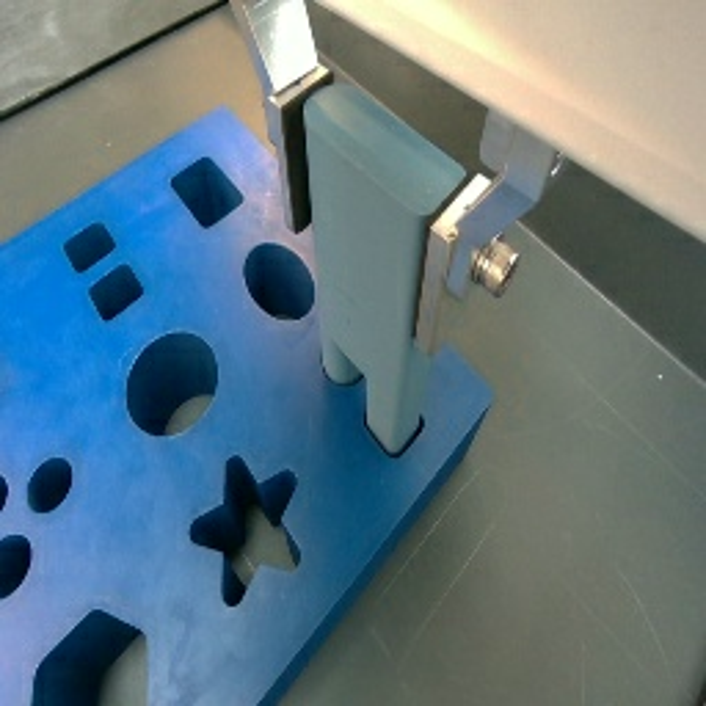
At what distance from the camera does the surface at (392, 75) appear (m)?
Looks like 0.367 meters.
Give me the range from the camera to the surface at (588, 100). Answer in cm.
Somewhere near 6.9 centimeters.
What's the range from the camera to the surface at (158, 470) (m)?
0.187 meters from the camera.
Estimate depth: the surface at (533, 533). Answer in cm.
Maybe 23.1 centimeters.
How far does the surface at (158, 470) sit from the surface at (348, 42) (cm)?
It comes to 33.3 centimeters.
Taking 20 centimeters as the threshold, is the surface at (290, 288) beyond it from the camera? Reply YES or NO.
YES
